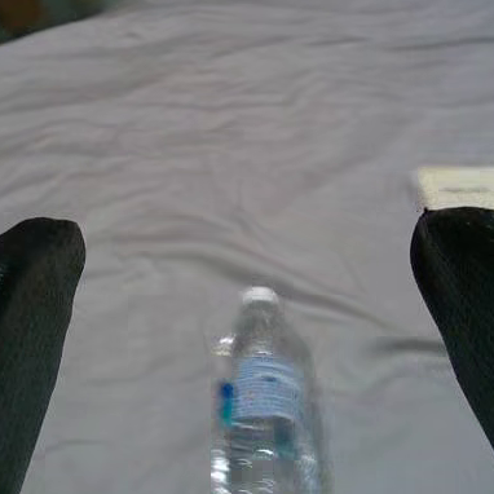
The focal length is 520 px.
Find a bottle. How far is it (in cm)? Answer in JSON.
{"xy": [265, 411], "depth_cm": 32.0}
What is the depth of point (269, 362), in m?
0.347
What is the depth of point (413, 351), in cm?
37.1
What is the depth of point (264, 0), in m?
0.921
